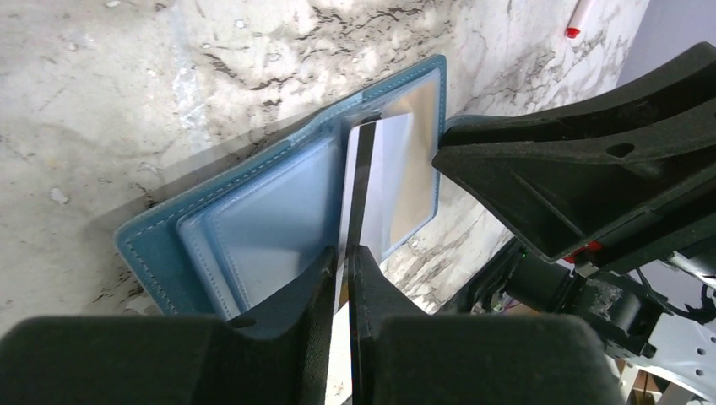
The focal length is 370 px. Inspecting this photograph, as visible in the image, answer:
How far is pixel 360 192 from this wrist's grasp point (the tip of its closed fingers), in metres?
0.03

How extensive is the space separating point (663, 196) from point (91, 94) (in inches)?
7.71

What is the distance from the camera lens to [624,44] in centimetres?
45.0

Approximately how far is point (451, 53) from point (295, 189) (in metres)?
0.11

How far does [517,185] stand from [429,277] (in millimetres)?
129

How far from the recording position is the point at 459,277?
13.55 inches

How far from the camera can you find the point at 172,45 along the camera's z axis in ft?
0.30

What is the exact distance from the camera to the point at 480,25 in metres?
0.19

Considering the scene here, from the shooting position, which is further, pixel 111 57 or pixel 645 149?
pixel 645 149

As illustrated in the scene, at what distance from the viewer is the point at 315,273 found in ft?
0.35

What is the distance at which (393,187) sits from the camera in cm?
18.0

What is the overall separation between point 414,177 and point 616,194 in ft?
0.30

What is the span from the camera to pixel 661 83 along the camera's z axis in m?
0.16

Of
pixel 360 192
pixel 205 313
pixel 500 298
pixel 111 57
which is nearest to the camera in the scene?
pixel 111 57

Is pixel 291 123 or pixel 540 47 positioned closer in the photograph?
pixel 291 123

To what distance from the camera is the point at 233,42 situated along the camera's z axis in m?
0.10

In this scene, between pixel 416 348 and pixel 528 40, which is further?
pixel 528 40

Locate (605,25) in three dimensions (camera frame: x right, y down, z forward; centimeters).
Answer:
(24.5, -18.2, 36.3)

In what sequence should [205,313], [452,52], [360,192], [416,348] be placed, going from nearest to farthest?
[416,348], [205,313], [360,192], [452,52]

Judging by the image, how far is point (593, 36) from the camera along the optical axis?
346 millimetres

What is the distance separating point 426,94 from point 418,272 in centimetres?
13.8

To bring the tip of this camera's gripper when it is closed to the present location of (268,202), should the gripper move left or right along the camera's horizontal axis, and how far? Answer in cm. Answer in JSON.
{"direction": "left", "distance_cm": 2.4}

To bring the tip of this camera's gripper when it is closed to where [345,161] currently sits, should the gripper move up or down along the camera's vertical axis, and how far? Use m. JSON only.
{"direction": "up", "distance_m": 0.036}

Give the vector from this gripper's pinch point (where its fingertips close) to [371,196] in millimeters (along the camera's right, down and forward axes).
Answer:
(12, -23, 13)

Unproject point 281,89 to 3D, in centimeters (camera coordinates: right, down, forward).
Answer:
(-2.7, -3.9, 12.1)

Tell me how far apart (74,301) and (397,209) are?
136 mm

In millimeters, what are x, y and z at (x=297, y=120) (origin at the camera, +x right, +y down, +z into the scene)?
(-23, -31, 132)
